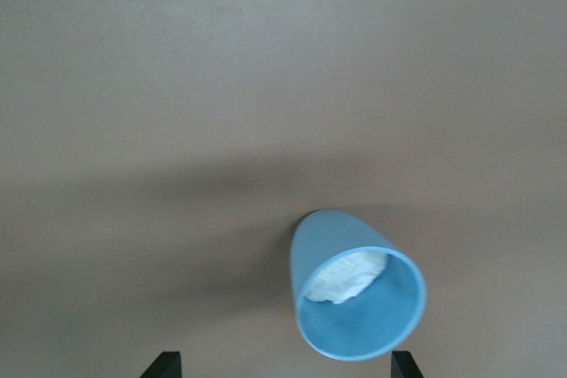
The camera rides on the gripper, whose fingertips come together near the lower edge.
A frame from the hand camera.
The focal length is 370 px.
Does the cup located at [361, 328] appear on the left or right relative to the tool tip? For the cup located at [361, 328], it's right.
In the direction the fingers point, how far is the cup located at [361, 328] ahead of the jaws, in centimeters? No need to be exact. The cup located at [361, 328]: 9cm.
